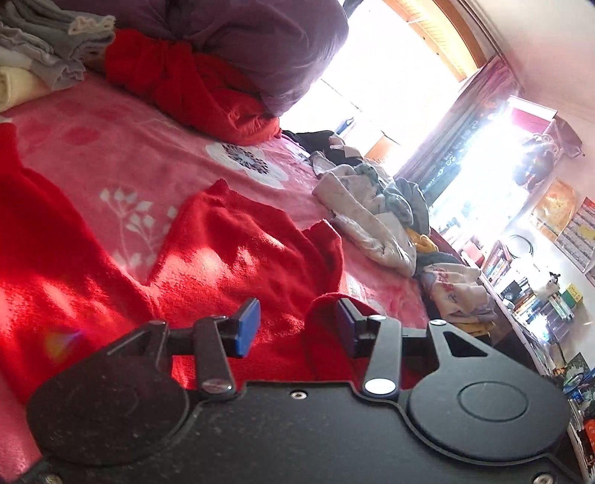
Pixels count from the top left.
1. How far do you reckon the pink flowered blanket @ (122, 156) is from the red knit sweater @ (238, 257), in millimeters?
183 mm
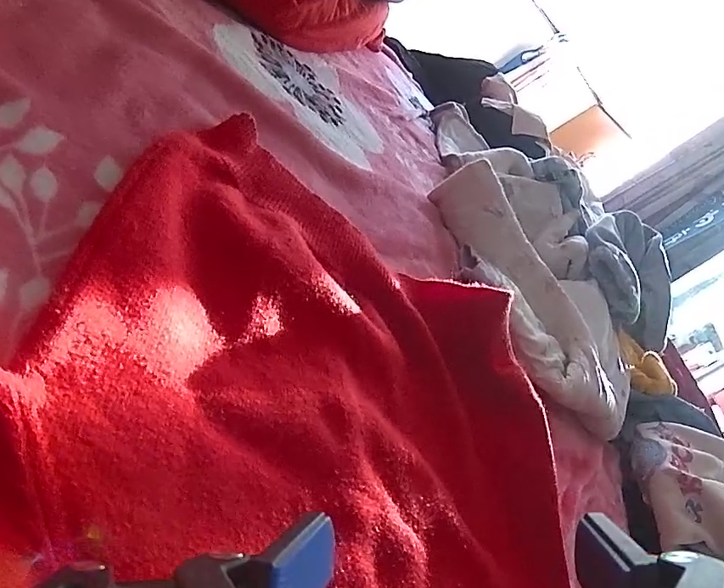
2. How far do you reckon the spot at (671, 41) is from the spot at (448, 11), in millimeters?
1251 mm
